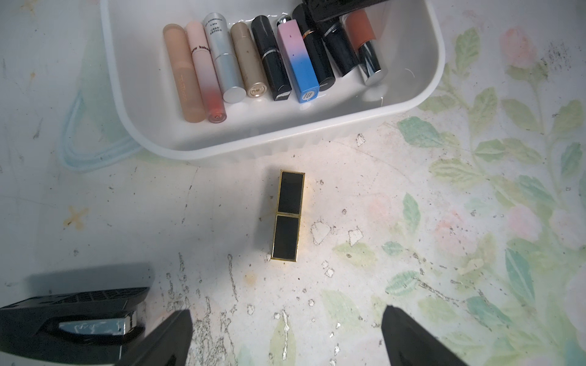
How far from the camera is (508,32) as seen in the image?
0.783 ft

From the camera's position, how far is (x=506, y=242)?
212 mm

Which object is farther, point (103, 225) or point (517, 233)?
point (517, 233)

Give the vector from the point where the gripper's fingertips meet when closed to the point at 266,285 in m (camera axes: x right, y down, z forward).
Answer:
(-0.019, 0.029, 0.099)

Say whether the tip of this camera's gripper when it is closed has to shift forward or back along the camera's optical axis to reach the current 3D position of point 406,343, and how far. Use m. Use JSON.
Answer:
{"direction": "back", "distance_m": 0.021}

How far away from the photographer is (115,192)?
19.6cm

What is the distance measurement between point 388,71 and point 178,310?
287 millimetres

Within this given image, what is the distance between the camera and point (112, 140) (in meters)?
0.201

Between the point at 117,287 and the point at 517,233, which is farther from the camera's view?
the point at 517,233

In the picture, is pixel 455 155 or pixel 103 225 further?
pixel 455 155

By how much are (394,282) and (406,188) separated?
8.9 centimetres

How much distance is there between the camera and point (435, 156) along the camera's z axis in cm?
21.7

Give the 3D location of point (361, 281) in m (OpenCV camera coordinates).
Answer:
(0.073, 0.078, 0.199)

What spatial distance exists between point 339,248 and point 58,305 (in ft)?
0.763

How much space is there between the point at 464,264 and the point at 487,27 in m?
0.254

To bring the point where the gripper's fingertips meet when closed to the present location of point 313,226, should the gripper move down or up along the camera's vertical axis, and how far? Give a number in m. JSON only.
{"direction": "up", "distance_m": 0.022}

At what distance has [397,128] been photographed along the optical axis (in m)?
0.218

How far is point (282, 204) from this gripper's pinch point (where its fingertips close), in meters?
0.099

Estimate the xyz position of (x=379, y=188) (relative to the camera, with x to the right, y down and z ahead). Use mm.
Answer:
(96, -7, 210)

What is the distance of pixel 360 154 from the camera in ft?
0.699

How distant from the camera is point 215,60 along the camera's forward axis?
0.636ft

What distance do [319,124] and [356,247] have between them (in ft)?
0.394

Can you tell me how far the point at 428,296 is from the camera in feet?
0.660

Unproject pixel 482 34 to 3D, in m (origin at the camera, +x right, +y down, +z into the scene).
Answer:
(0.226, -0.175, 0.237)

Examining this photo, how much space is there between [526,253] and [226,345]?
31.2cm
